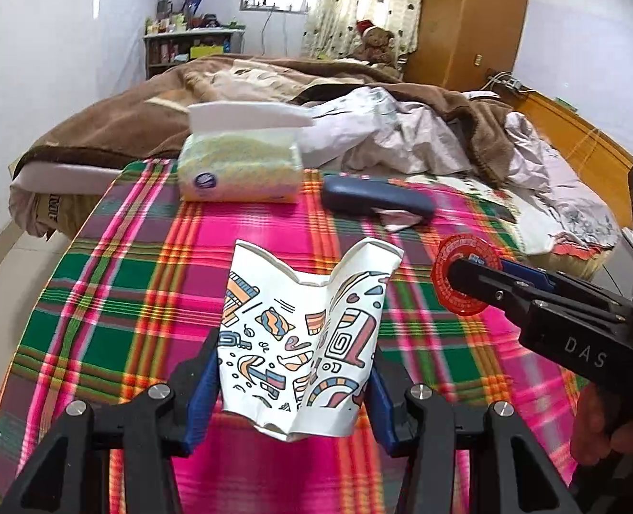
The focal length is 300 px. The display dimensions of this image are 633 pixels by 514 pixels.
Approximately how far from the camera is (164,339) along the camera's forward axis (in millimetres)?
187

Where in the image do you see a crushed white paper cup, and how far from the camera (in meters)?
(303, 340), 0.114 meters

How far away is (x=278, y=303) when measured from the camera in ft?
0.398

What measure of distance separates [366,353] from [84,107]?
1.805 metres

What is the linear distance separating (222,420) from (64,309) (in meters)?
0.162

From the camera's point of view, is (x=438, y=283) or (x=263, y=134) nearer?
(x=438, y=283)

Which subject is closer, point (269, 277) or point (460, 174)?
point (269, 277)

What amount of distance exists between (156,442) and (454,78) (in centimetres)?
218.0

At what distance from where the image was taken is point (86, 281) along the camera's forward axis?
201 millimetres

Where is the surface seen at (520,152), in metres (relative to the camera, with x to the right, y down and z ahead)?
(0.755, -0.379, 0.842)

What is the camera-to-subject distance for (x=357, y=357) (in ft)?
0.309

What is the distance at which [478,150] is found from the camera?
2.637ft

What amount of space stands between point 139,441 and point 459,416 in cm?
8.8

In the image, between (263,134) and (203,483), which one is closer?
(203,483)

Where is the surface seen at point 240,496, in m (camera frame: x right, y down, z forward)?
(-0.040, 0.138, 0.125)

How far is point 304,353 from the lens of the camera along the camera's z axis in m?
0.111

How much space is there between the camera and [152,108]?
502mm

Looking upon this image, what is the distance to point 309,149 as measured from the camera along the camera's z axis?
50.5 centimetres
